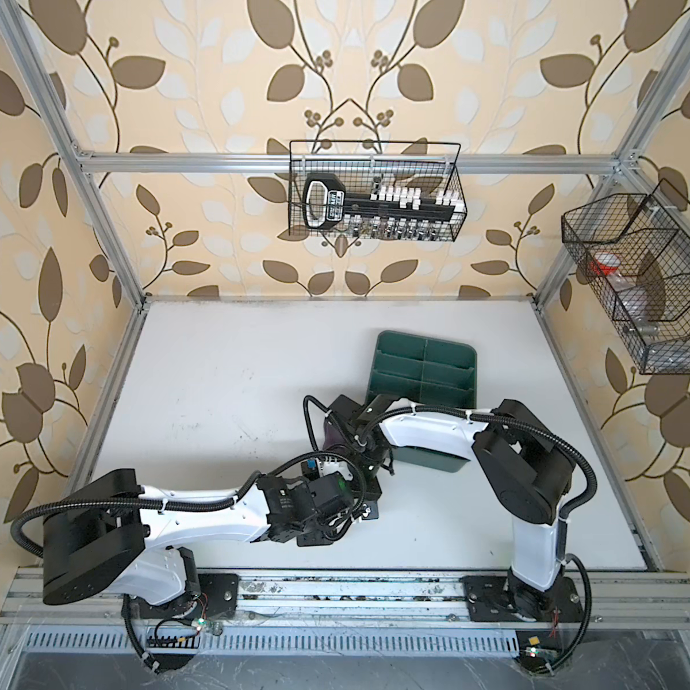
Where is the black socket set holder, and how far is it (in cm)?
(390, 212), 84.6 cm
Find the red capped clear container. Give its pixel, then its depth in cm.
(604, 263), 82.1 cm
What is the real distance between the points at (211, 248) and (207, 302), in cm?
16.6
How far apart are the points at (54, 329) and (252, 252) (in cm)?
50.2
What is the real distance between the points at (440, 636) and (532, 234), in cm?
93.3
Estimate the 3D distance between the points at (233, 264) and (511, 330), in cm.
78.9
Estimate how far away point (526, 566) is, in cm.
62.2
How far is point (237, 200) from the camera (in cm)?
101.9
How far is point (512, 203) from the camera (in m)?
1.03
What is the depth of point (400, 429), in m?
0.63
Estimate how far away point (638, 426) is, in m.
0.90
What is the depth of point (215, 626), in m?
0.71
